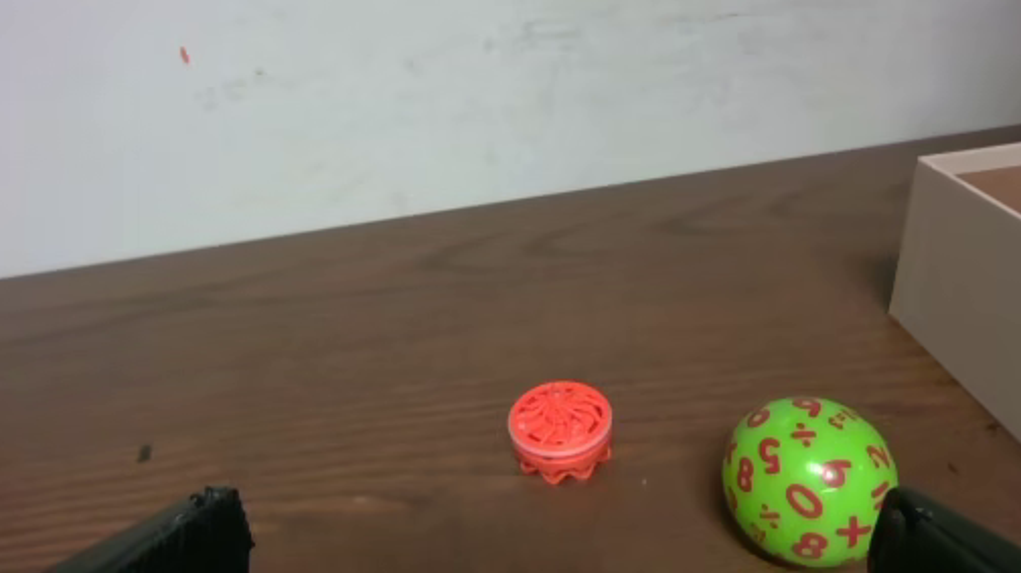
Sorting the ball at pixel (x=811, y=472) and the orange disc at pixel (x=558, y=420) by pixel x in descending order, which comes first, the ball at pixel (x=811, y=472) or the orange disc at pixel (x=558, y=420)?
The ball.

Looking at the front of a transparency of this image, is the ball at pixel (x=811, y=472) on the left or right of the orange disc at pixel (x=558, y=420)?
Right.

